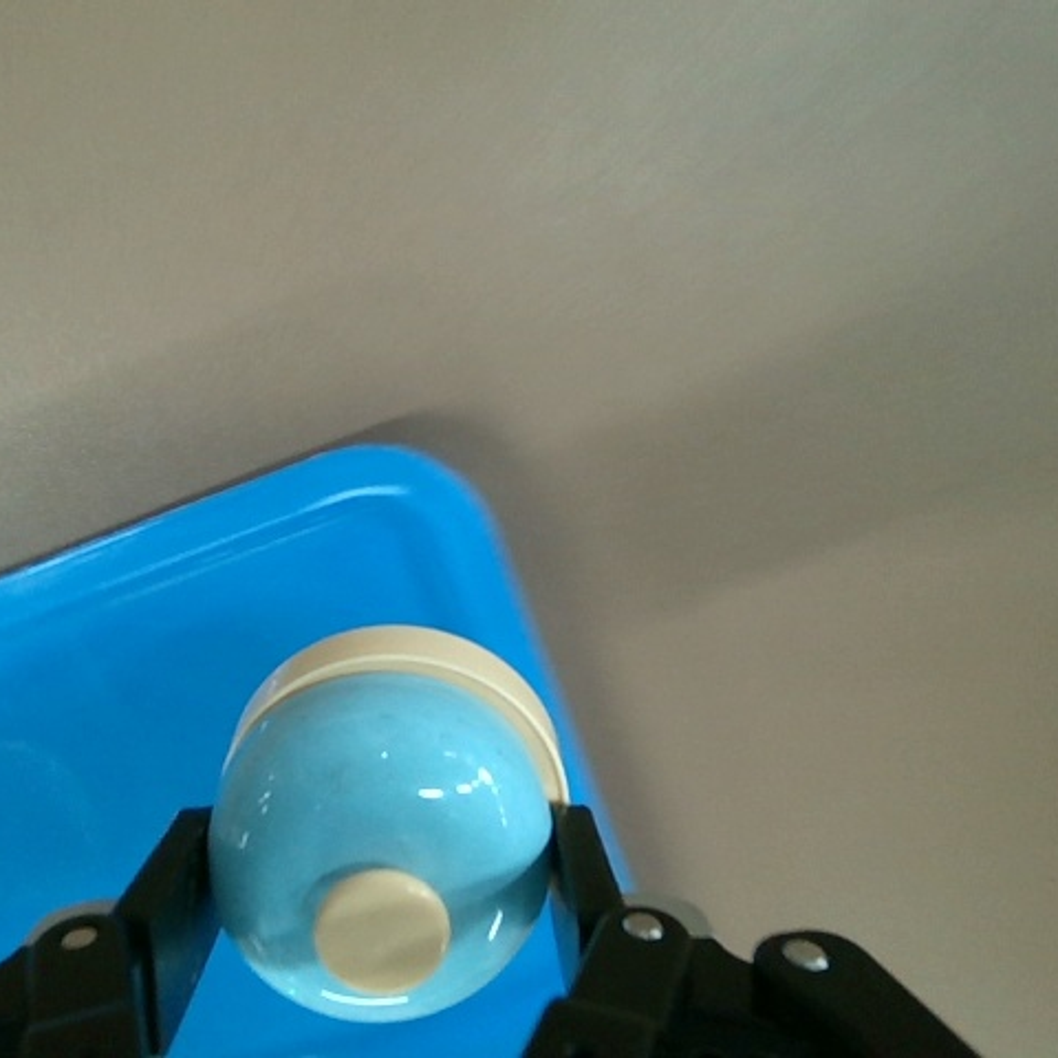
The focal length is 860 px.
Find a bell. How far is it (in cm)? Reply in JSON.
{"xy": [380, 825], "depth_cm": 12.5}
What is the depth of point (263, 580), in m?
0.275
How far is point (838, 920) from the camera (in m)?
0.311
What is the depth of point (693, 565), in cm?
27.5
